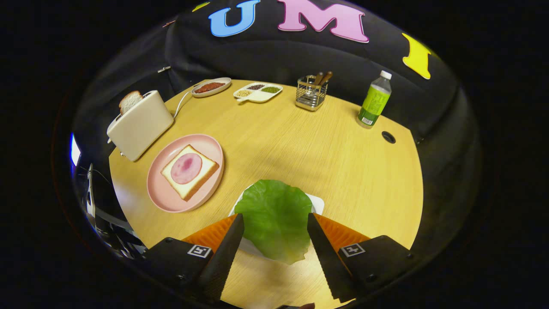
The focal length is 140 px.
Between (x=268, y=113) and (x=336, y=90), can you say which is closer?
(x=268, y=113)

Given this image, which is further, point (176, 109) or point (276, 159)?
point (176, 109)

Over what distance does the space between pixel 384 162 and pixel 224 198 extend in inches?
14.96

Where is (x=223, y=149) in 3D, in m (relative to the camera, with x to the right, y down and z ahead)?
(-0.127, -0.026, 0.309)

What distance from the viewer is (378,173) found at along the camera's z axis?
26.5cm

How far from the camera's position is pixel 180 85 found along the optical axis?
0.766 m

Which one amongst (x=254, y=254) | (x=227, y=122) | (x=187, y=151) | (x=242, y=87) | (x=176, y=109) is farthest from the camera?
(x=242, y=87)

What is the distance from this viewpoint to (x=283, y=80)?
0.563 m

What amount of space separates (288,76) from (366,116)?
0.411 metres

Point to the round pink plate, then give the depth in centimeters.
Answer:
(165, 199), 20.5 centimeters

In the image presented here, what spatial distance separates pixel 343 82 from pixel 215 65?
2.335 ft

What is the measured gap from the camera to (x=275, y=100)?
0.448 m

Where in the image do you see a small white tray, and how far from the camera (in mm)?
(316, 201), 223 mm

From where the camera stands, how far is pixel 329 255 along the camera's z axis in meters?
0.075

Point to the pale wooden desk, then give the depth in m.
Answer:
[326,154], 0.303 m

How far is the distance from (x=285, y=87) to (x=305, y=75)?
110mm

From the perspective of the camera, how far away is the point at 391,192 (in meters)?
0.231

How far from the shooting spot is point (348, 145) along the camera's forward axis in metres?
0.323

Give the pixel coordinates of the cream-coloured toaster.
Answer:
(141,124)

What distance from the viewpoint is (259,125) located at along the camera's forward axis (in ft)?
1.183

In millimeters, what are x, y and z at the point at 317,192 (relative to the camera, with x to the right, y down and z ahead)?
(72, 69, 246)
